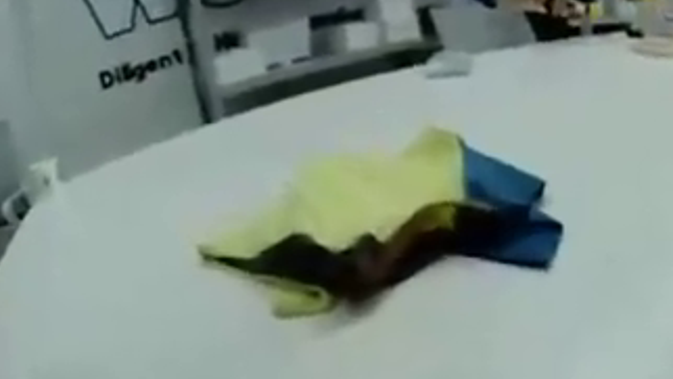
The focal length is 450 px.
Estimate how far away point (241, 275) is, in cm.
39.0
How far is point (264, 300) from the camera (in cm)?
35.0
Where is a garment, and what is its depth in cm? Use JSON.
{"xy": [312, 243], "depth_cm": 33.7}
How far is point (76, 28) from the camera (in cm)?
189.6
